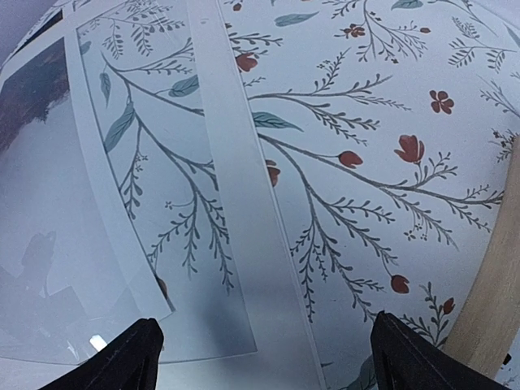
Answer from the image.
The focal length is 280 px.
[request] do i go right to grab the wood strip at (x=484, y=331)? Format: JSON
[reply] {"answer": true}
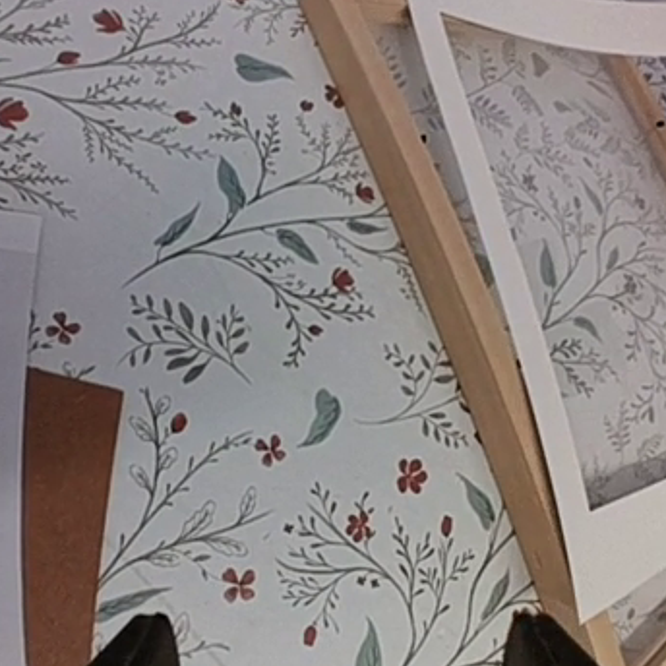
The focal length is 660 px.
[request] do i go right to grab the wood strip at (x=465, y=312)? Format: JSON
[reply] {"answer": true}
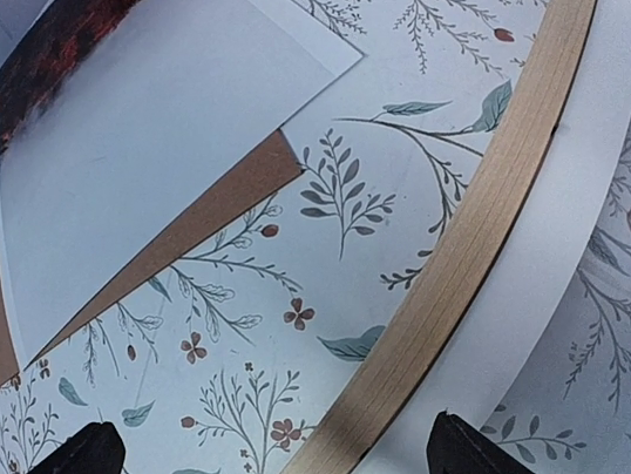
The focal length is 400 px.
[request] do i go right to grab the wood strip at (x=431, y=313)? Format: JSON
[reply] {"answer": true}
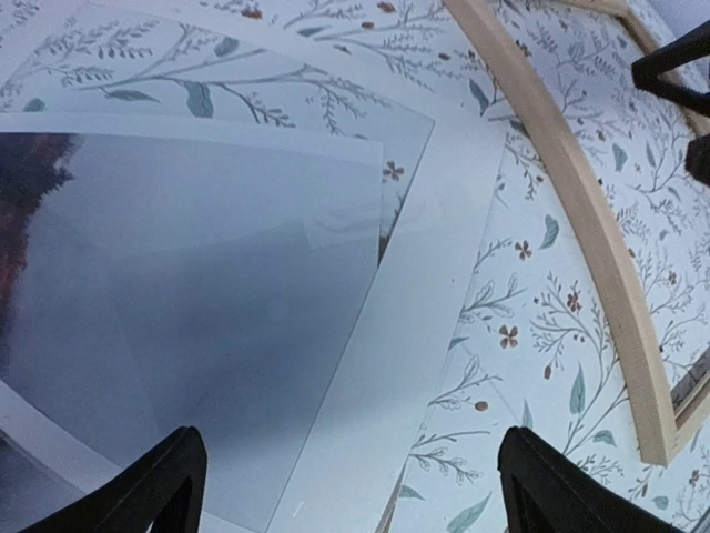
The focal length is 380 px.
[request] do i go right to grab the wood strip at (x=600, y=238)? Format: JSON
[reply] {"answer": true}
